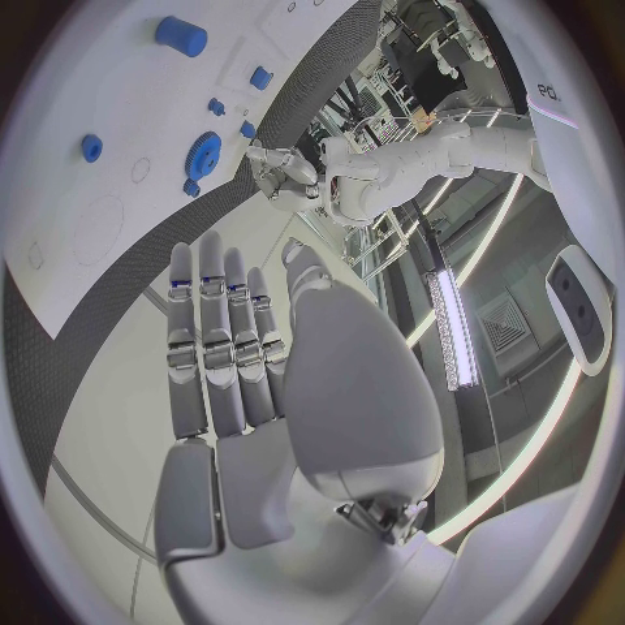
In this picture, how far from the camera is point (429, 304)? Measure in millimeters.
About 2287 mm from the camera.
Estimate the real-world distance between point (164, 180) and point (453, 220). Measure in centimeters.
Estimated: 424.8 cm.
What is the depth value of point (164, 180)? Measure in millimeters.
That's 154 mm.
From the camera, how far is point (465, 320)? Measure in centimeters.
49.5 cm from the camera.
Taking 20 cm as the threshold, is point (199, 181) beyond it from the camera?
Yes.
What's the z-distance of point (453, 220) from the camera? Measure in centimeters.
About 264.7 cm from the camera.
